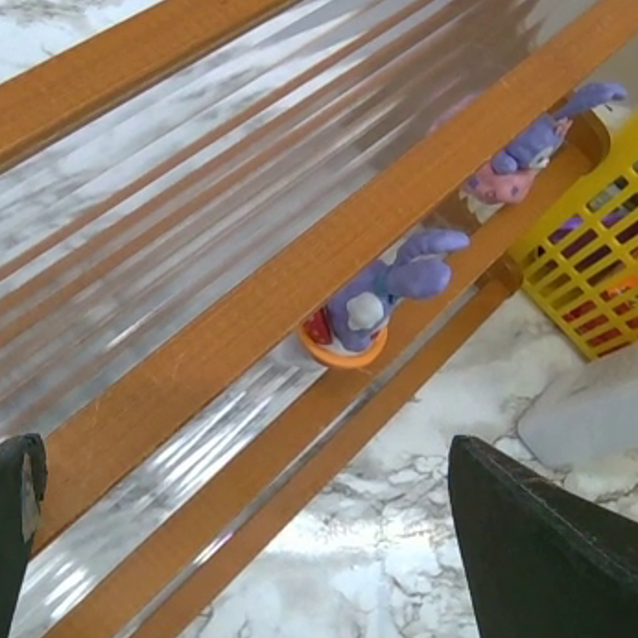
Work out how far the gripper fingertips are from the purple bunny toy seen at [362, 307].
approx. 15.0 centimeters

